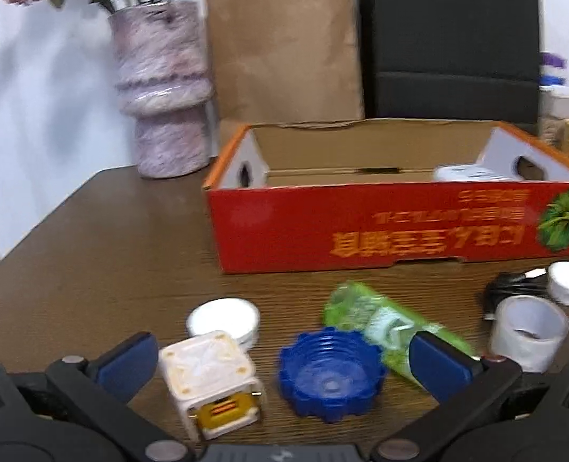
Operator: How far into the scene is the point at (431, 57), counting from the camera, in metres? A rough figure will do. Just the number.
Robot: 0.46
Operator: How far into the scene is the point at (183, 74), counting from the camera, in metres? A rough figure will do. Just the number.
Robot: 0.48
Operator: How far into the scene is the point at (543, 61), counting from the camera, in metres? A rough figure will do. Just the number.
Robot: 0.46
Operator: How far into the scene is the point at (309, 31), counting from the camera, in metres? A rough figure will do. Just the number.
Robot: 0.49
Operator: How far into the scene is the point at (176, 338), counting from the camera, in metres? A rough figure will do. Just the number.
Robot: 0.25
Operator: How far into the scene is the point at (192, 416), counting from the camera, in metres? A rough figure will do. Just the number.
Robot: 0.16
